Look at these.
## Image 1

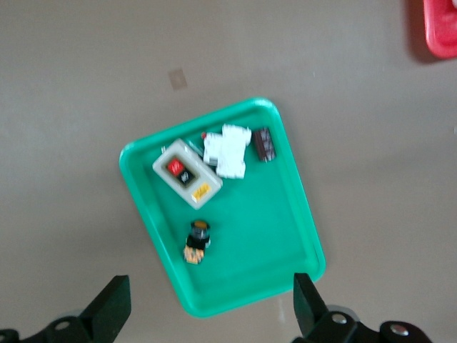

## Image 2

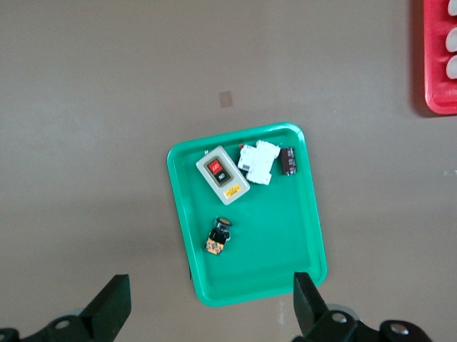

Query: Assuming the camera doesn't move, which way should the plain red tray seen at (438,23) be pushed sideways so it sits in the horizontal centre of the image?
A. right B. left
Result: B
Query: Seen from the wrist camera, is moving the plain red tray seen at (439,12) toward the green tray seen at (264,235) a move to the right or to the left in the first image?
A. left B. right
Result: A
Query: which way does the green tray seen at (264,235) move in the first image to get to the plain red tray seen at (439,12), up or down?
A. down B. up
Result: B
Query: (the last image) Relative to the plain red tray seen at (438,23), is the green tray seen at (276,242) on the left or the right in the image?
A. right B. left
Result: B
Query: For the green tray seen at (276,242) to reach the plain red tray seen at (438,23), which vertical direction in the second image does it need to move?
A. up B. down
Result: A
